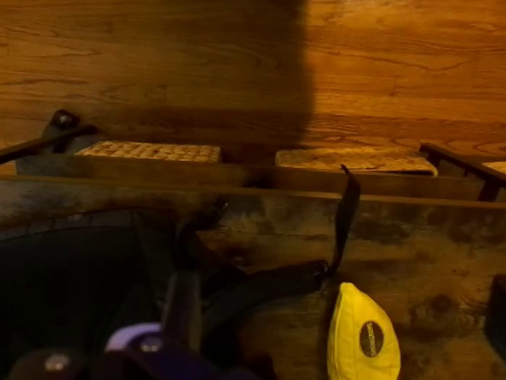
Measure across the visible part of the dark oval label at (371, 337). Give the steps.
Actual size ≈ 4.8 cm
Endpoints: (371, 320), (371, 357)
Size in the image = 357 - 320 = 37 px
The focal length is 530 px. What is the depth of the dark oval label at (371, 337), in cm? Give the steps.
Depth = focal length × actual size / size in the image = 530 × 4.8 / 37 = 68.8 cm
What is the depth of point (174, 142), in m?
1.422
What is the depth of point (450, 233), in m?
0.665
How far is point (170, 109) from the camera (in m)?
1.395
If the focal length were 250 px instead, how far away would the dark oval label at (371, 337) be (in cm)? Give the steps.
Depth = focal length × actual size / size in the image = 250 × 4.8 / 37 = 32.4 cm
